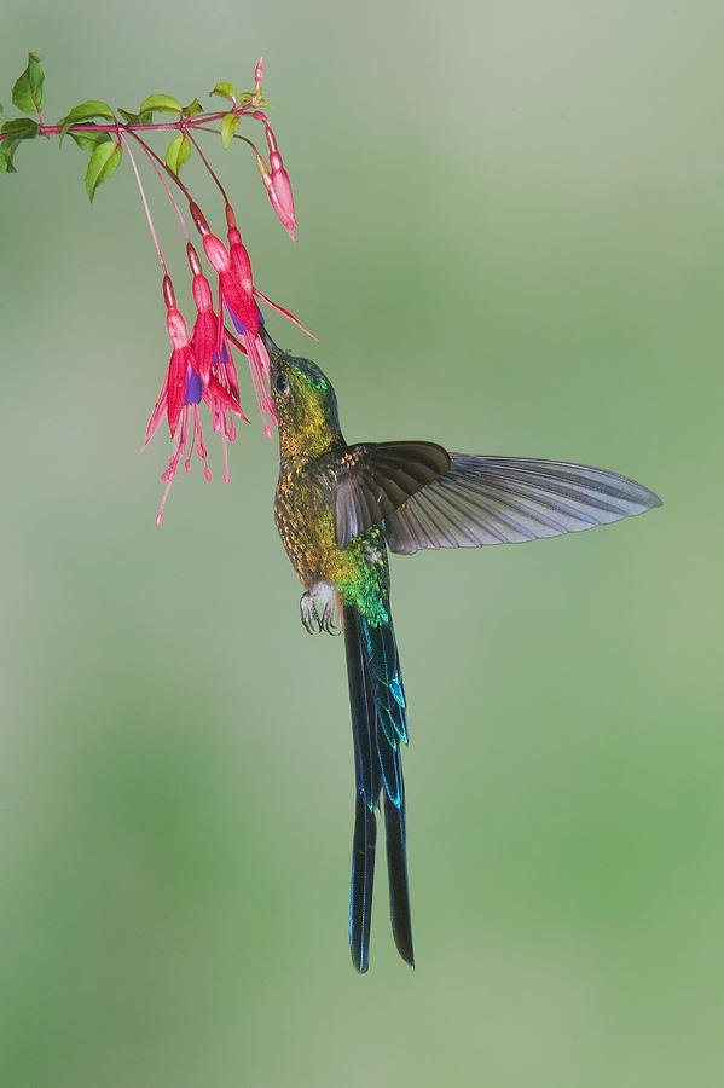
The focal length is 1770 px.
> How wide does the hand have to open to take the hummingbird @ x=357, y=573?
Approx. 10.4cm.
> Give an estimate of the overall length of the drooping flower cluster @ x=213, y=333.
Approx. 12.3cm.
